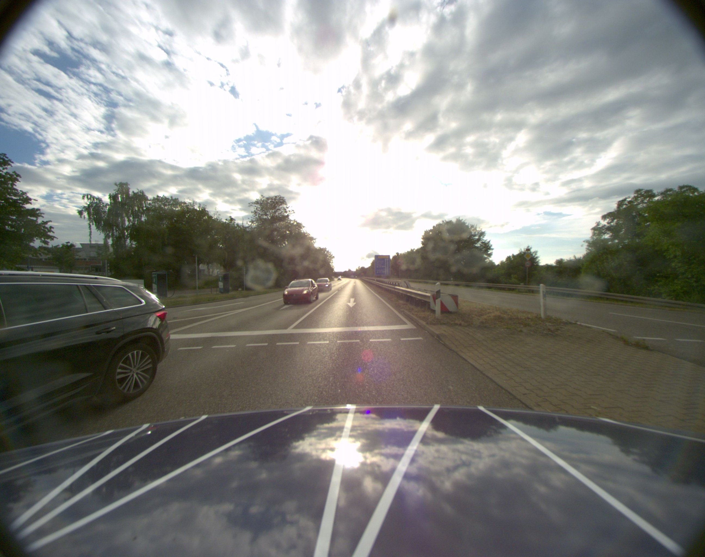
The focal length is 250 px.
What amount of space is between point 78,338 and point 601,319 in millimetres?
14006

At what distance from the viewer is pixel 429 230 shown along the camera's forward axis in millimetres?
51165

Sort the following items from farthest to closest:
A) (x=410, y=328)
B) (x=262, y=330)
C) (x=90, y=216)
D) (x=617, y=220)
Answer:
(x=90, y=216), (x=617, y=220), (x=262, y=330), (x=410, y=328)

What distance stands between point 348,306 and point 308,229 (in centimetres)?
4610

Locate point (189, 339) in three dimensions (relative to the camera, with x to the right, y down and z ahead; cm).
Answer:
(-464, 163, 699)

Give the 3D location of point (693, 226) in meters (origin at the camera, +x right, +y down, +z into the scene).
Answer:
(17.52, -2.82, 12.76)

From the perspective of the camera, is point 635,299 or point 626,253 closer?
point 635,299

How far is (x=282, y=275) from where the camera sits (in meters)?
41.1

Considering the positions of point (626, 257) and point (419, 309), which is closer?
point (419, 309)

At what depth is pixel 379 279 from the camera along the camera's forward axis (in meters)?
29.6

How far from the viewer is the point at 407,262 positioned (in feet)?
247

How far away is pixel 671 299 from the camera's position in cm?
1377

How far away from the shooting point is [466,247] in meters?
40.8

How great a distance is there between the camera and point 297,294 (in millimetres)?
14220

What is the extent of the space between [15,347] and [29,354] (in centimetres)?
15

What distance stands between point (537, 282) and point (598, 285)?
22.0 meters

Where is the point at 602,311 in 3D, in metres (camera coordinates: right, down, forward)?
(11.82, 1.44, 11.80)

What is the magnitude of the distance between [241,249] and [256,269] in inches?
1245

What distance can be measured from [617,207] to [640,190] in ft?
8.76

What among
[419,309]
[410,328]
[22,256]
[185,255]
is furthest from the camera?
[185,255]

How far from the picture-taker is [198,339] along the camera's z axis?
7053mm

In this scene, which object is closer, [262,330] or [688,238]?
[262,330]

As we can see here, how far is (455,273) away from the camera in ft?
154
